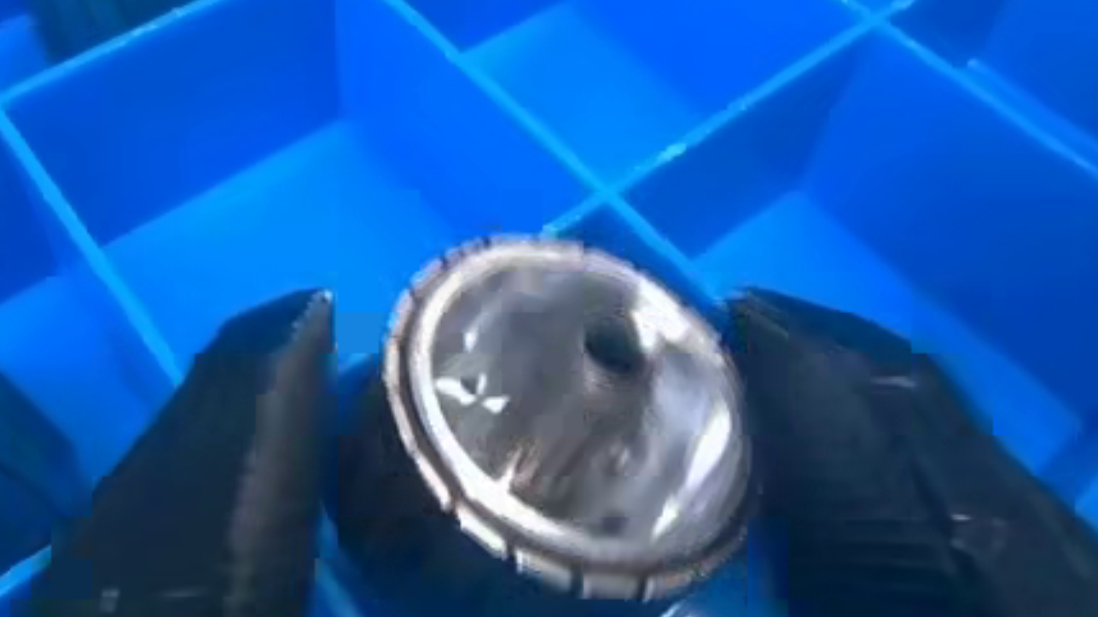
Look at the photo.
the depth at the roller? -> 9.1 centimeters
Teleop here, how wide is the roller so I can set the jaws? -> 4.2 centimeters
